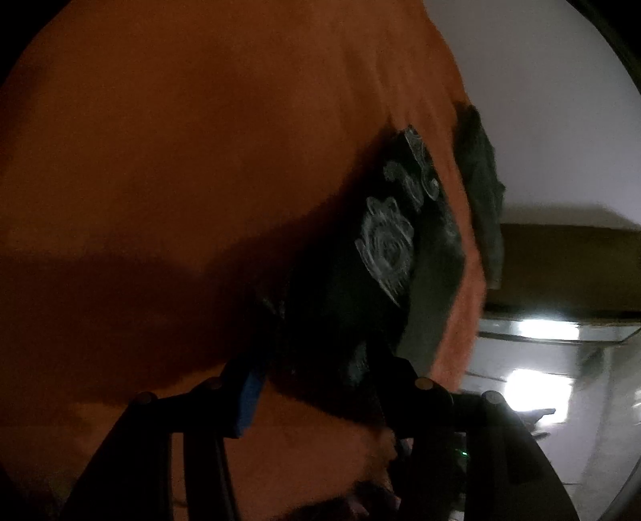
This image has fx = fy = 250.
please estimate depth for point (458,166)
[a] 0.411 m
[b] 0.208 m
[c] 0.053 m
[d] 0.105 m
a
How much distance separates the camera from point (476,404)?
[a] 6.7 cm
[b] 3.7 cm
a
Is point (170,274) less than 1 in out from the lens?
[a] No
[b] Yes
a
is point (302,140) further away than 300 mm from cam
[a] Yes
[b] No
b
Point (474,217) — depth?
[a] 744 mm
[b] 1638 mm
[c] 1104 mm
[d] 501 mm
d
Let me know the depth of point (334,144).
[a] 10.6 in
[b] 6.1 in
b
